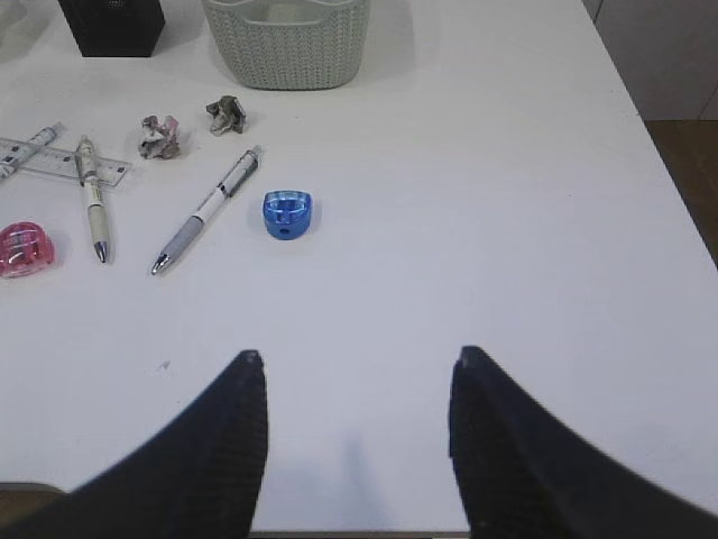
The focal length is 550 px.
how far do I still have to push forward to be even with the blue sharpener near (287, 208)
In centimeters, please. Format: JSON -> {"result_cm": 30.1}
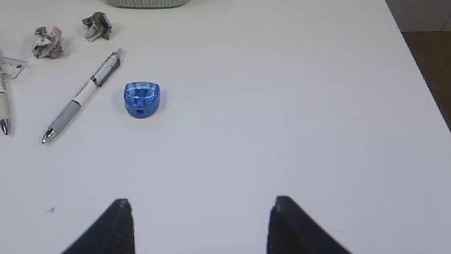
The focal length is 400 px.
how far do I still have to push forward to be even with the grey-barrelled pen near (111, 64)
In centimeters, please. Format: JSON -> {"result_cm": 35.3}
